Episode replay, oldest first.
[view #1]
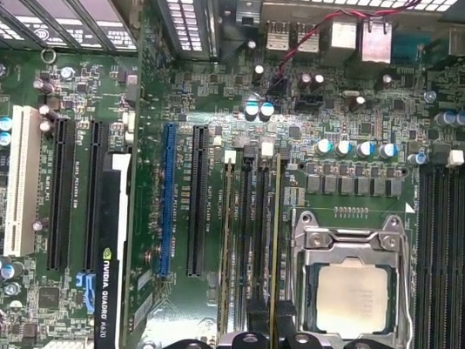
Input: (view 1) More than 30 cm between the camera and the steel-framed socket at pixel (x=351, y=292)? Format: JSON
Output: {"value": false}
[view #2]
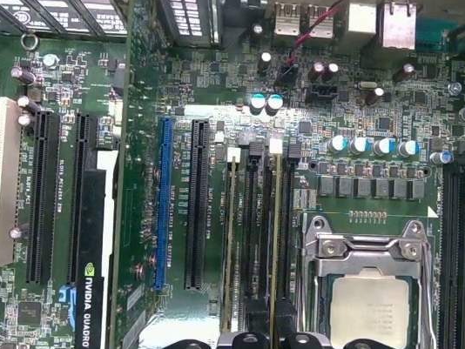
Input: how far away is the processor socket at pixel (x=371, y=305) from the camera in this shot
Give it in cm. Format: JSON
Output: {"value_cm": 18.1}
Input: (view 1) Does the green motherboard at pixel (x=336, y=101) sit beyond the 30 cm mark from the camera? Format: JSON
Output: {"value": false}
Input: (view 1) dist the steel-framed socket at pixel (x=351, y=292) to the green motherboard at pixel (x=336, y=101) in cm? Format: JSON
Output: {"value_cm": 11.9}
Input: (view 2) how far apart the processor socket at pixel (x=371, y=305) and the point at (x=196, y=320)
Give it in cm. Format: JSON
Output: {"value_cm": 9.6}
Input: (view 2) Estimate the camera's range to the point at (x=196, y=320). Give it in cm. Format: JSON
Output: {"value_cm": 18.7}
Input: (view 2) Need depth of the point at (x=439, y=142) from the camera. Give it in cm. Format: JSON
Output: {"value_cm": 19.1}
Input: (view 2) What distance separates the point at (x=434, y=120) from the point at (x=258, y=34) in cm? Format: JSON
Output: {"value_cm": 11.3}
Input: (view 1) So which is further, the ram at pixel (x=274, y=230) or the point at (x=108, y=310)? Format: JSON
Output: {"value": "ram at pixel (x=274, y=230)"}
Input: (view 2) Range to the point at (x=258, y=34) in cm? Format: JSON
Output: {"value_cm": 18.6}
